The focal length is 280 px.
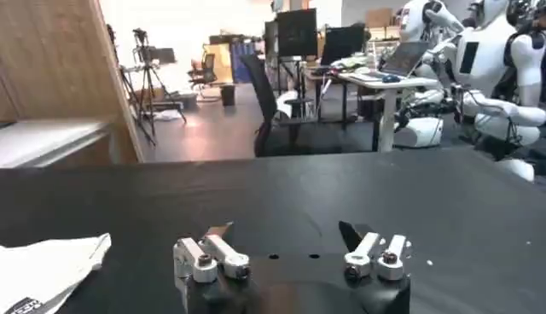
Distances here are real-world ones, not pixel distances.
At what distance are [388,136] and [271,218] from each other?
4.930ft

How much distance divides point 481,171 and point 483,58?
1315 millimetres

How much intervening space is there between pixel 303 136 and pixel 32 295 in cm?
153.7

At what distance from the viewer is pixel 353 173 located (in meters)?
0.541

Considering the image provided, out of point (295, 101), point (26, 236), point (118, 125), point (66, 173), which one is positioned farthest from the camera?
point (295, 101)

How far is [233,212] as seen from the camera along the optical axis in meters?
0.445

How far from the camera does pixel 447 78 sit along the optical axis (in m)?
1.757

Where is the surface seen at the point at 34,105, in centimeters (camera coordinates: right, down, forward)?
(-121.1, -27.8, 138.3)

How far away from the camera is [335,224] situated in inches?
15.67

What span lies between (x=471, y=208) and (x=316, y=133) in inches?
55.07

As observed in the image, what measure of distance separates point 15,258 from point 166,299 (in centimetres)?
20.7

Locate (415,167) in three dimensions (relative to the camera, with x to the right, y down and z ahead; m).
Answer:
(0.276, 0.014, 0.546)

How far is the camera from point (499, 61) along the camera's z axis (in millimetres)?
1387

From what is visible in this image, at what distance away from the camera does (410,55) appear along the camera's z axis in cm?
166.1

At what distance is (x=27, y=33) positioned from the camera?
4.161ft

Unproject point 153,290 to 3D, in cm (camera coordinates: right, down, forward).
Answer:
(-13.6, 14.5, 30.9)

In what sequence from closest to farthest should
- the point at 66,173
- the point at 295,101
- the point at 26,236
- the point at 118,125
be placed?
1. the point at 26,236
2. the point at 66,173
3. the point at 118,125
4. the point at 295,101

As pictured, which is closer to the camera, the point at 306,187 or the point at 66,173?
the point at 306,187

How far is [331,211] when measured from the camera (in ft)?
1.415

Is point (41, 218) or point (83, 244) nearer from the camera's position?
point (83, 244)

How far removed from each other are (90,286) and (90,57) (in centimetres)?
134.3

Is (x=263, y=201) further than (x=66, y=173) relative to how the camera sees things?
No

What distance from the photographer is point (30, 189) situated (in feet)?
1.898
